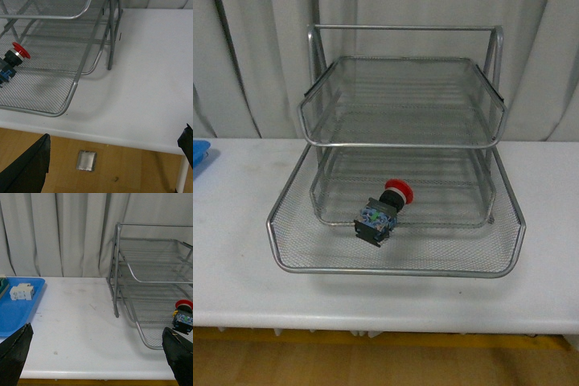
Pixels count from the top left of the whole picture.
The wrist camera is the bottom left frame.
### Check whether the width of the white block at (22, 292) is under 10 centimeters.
Yes.

